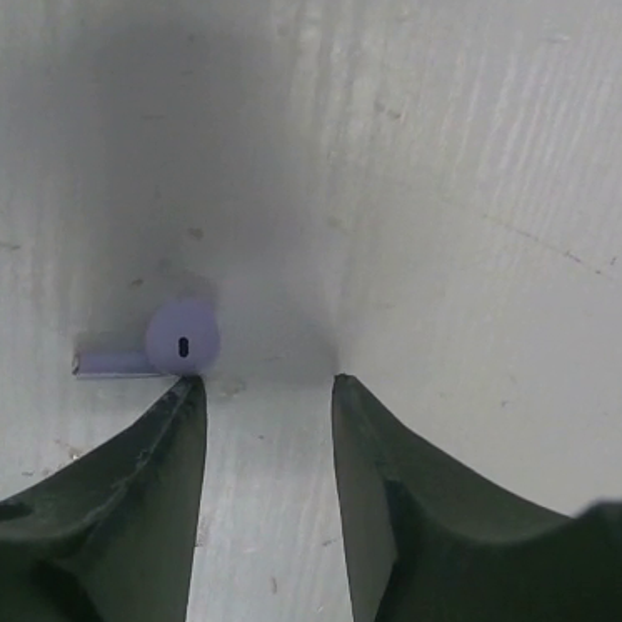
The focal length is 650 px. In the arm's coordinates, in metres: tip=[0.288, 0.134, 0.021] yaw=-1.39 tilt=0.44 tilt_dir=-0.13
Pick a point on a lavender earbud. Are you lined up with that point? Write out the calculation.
Lavender earbud: pixel (182, 341)
Where the gripper would land: (266, 376)
Error right in the picture ≈ -0.019 m
Error up in the picture ≈ 0.012 m
Picture right, in the arm's axes = (cos(yaw), sin(yaw)) = (cos(-1.39), sin(-1.39)) = (0.180, -0.984)
Picture up, in the arm's axes = (-sin(yaw), cos(yaw)) = (0.984, 0.180)
Move = error right × picture right + error up × picture up = -0.019 × (0.180, -0.984) + 0.012 × (0.984, 0.180) = (0.008, 0.021) m
Target = tip + move = (0.288, 0.134) + (0.008, 0.021) = (0.296, 0.155) m
Length of the move = √(0.008² + 0.021²) = 0.022 m
Lined up (within 0.02 m)? 0.022 ≥ 0.02, so no
